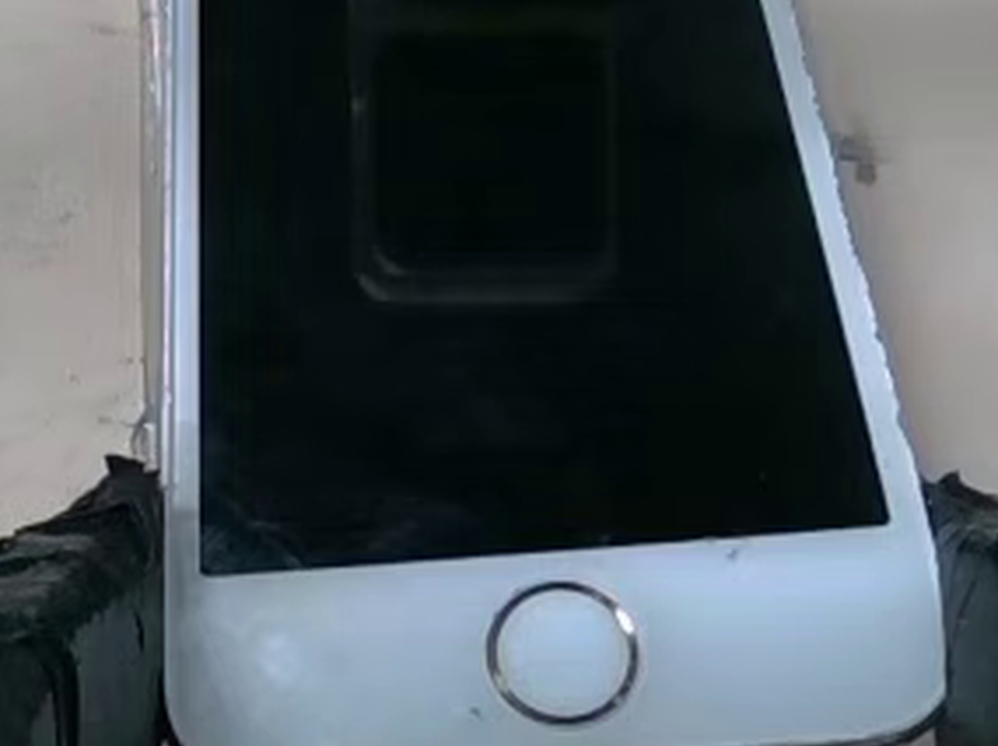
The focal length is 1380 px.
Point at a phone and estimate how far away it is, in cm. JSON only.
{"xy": [544, 495], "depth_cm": 10.0}
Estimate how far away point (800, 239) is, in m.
0.110
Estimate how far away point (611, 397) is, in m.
0.104
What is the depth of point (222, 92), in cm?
11.9
